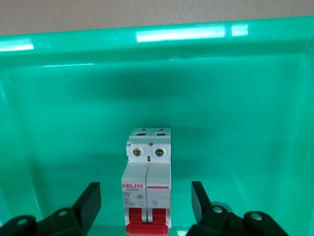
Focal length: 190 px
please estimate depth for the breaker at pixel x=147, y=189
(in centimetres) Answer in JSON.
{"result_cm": 13.7}

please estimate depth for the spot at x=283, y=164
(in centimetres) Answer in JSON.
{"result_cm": 19.3}

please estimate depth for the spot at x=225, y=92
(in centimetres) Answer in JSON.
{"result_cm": 17.5}

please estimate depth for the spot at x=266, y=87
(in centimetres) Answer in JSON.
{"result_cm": 17.1}

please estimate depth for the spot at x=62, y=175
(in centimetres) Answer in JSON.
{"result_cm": 21.6}

